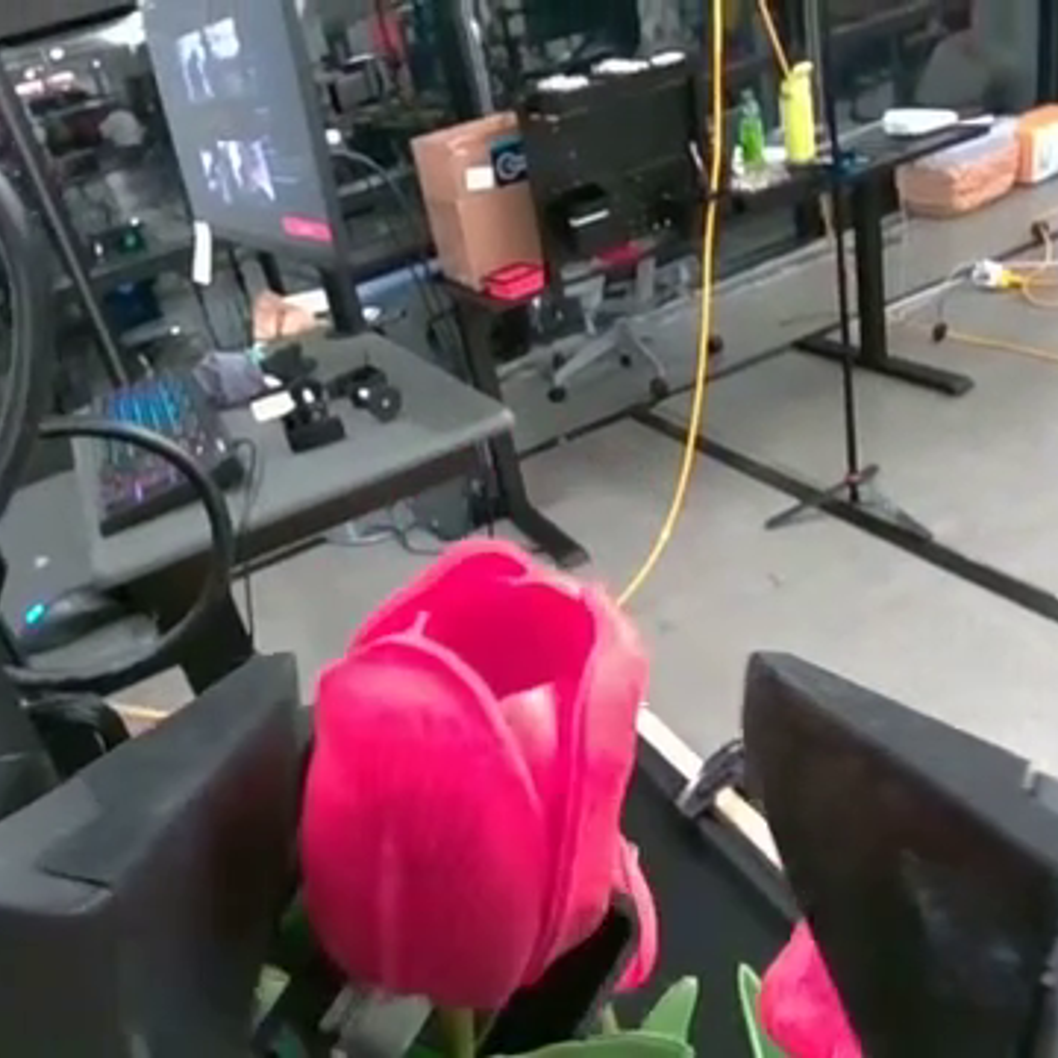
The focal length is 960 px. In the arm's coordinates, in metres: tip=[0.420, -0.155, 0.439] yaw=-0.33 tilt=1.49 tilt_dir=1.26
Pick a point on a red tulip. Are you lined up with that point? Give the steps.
Red tulip: at (468, 780)
Where the gripper would land, going straight down: (608, 943)
Offset right in the picture: about -0.007 m
Offset up in the picture: about -0.026 m, after correcting for the viewing angle (in raw pixels, the point is above the landing spot)
Picture right, in the arm's axes = (cos(yaw), sin(yaw)) = (cos(-0.33), sin(-0.33)) = (0.946, -0.324)
Picture up, in the arm's axes = (-sin(yaw), cos(yaw)) = (0.324, 0.946)
Move = offset right * picture right + offset up * picture up = -0.007 * (0.946, -0.324) + (-0.026) * (0.324, 0.946) = (-0.015, -0.022) m
Target = tip + move = (0.420, -0.155) + (-0.015, -0.022) = (0.405, -0.177) m
Distance to move = sqrt((-0.015)^2 + (-0.022)^2) = 0.027 m
Lined up (within 0.02 m)? 0.027 >= 0.02, so no
